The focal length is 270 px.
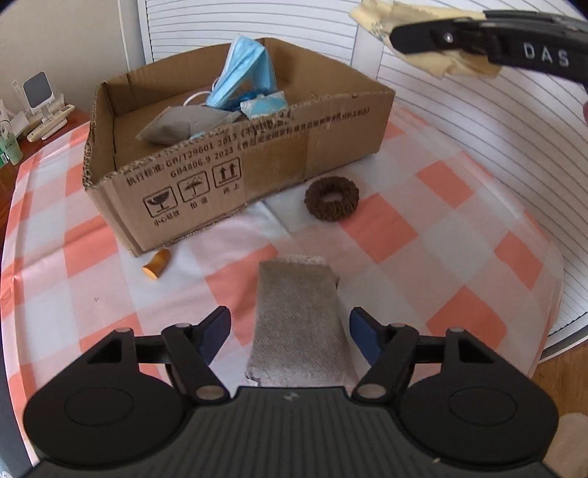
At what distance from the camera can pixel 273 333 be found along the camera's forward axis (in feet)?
0.450

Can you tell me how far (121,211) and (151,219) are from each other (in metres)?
0.024

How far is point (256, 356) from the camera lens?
0.430 feet

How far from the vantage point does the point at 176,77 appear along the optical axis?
11.76 inches

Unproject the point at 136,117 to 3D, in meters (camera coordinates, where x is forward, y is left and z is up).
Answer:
(0.282, 0.199, 0.165)

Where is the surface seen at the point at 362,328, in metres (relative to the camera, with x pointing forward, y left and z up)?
(0.117, -0.032, -0.036)

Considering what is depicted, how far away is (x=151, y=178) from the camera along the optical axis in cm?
14.3

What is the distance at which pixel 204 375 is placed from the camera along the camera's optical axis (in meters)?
0.067

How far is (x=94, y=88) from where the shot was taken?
62.1 cm

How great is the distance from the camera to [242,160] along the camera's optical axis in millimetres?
176

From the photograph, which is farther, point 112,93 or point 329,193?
point 112,93

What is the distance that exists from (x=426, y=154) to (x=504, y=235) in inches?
5.08

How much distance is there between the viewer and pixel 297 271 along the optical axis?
168 mm

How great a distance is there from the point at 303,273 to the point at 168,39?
0.866 m

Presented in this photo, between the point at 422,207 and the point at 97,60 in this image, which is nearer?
the point at 422,207

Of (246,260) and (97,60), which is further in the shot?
(97,60)

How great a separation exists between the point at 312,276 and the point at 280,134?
98 mm

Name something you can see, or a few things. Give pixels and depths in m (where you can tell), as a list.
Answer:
- small orange cap (157, 264): 0.178 m
- blue face mask (243, 74): 0.237 m
- cardboard box (235, 173): 0.182 m
- grey pouch (300, 327): 0.136 m
- brown ring-shaped scrunchie (332, 199)
